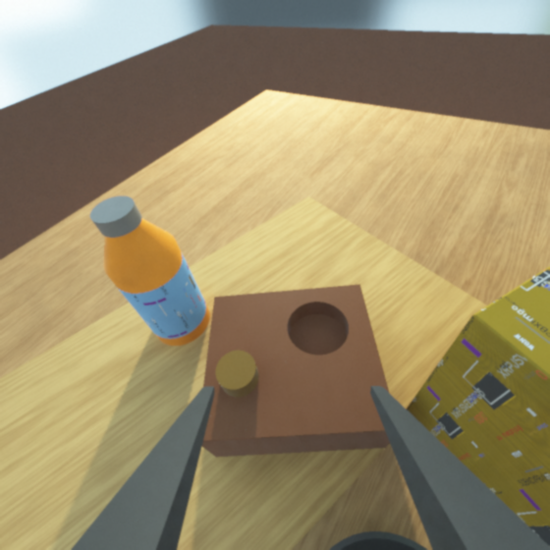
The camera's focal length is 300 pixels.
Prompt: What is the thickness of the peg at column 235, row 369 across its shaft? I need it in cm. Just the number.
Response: 2.8

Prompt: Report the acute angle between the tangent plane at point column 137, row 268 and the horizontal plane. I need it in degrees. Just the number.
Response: 61

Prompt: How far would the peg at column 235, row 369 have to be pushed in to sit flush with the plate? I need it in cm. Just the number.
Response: 1.5

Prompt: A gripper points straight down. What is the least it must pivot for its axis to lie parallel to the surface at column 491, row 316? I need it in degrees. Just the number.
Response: 90

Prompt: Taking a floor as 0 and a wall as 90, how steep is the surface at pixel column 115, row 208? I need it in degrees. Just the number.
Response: 0

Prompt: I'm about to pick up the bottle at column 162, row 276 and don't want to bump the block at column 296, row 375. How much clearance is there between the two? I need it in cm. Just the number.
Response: 2.0

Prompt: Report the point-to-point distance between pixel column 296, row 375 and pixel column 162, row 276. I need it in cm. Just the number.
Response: 12.5

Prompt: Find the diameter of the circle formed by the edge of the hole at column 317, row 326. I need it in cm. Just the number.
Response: 4.8

